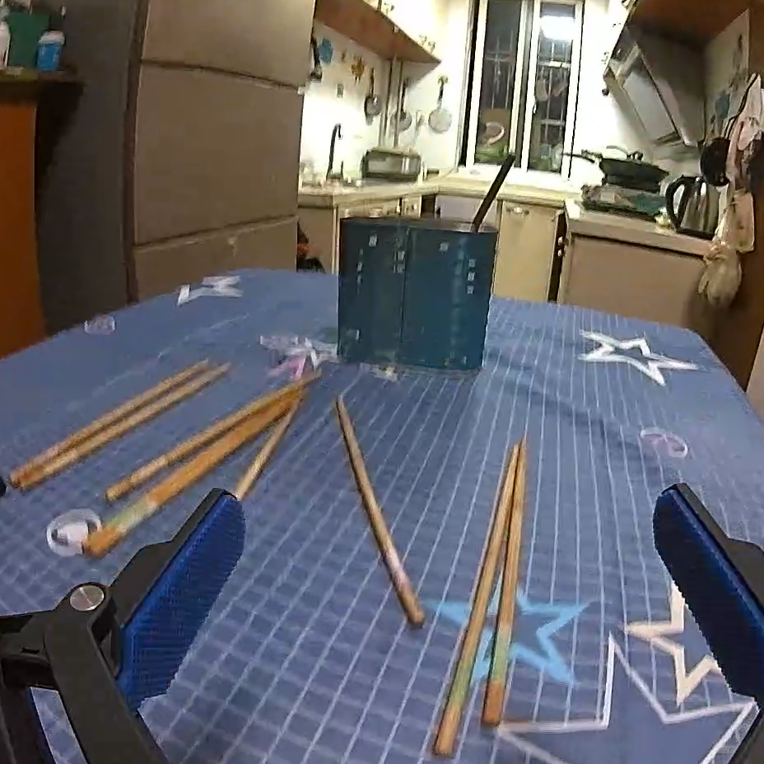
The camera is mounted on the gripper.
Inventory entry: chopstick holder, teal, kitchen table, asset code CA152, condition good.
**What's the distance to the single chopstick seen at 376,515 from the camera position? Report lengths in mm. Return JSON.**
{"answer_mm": 270}

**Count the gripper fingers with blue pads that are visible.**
There are two gripper fingers with blue pads.

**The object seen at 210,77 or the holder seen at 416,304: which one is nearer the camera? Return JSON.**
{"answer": "holder"}

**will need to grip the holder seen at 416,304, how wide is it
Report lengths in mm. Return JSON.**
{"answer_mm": 145}

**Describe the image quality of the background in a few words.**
Indoor lighting, slightly soft and grainy

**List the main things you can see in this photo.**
Wooden chopsticks, a teal container with a dark stick in it, a blue star-patterned tablecloth, gripper fingers, and a kitchen with a kettle, a pan and a window.

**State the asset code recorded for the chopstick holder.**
CA152

